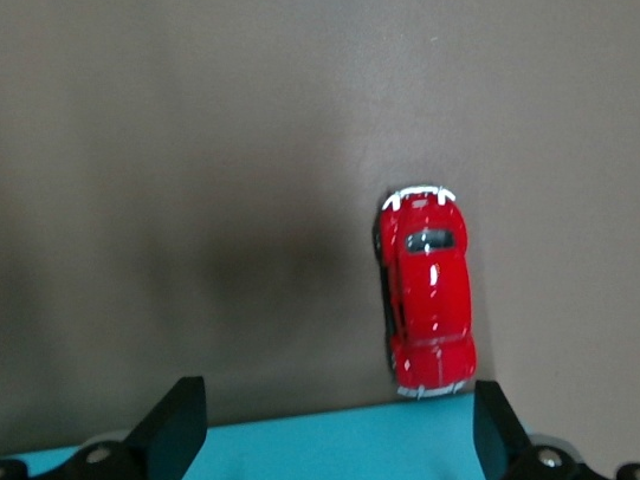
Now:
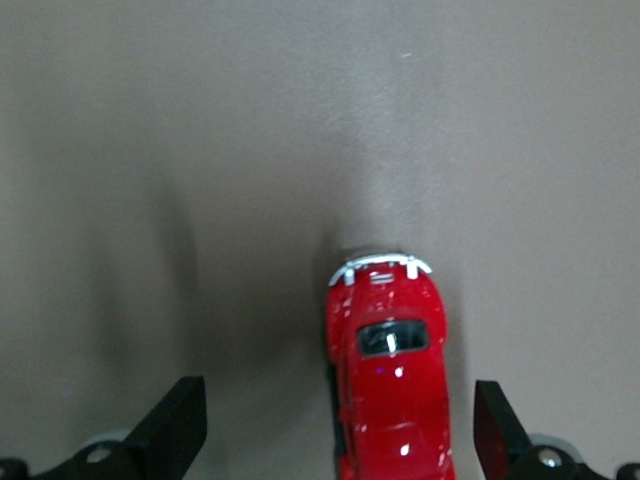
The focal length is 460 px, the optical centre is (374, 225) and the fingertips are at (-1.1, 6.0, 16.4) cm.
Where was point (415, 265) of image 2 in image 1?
[444, 194]
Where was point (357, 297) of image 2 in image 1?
[402, 216]
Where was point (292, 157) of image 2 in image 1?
[351, 118]
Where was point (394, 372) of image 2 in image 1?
[430, 269]
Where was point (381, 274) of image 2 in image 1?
[419, 200]
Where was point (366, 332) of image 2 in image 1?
[409, 242]
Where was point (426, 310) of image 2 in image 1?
[452, 226]
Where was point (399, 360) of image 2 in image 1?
[433, 260]
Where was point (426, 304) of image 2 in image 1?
[452, 221]
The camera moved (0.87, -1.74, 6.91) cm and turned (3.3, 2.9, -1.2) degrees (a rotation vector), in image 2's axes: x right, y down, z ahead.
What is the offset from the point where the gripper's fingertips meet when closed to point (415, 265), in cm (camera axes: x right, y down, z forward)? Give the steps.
Match in image 1: (444, 194)
Lens distortion: small
Without the rotation = (444, 194) rotated by (-3.3, -2.9, 1.2) degrees = (421, 222)
Shift in y = 222 - 265 = -43 px
Pixels from centre = 222 - 225 = -3 px
Depth = (focal length × move down - pixels from centre × move ahead) / shift = (460 × (-1.74) - (-3) × 6.91) / (-43) = (-800.4 - (-20.73)) / (-43) = -779.67 / (-43) = 18.1 cm
Right of the camera = (x - centre x) × depth / focal length = (415 - 374) × 18.1 / 460 = 1.6 cm
Down from the camera = (y - centre y) × depth / focal length = (265 - 225) × 18.1 / 460 = 1.6 cm
Offset = (right, down, depth) - fingertips = (1.6, 1.6, 18.1) - (-1.1, 6.0, 16.4) = (2.7, -4.4, 1.7) cm
Between the fingers? no
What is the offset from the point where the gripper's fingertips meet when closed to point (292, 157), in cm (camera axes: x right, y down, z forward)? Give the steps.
Match in image 1: (351, 118)
Lens distortion: small
Without the rotation = (351, 118) rotated by (-3.3, -2.9, 1.2) degrees = (330, 145)
Shift in x = 330 - 292 = 38 px
Pixels from centre = 330 - 374 = -44 px
Depth = (focal length × move right - pixels from centre × move ahead) / shift = (460 × 0.87 - (-44) × 6.91) / 38 = (400.2 - (-304.04)) / 38 = 704.24 / 38 = 18.5 cm
Right of the camera = (x - centre x) × depth / focal length = (292 - 374) × 18.5 / 460 = -3.3 cm
Down from the camera = (y - centre y) × depth / focal length = (157 - 225) × 18.5 / 460 = -2.7 cm
Offset = (right, down, depth) - fingertips = (-3.3, -2.7, 18.5) - (-1.1, 6.0, 16.4) = (-2.2, -8.7, 2.1) cm
Between the fingers? no
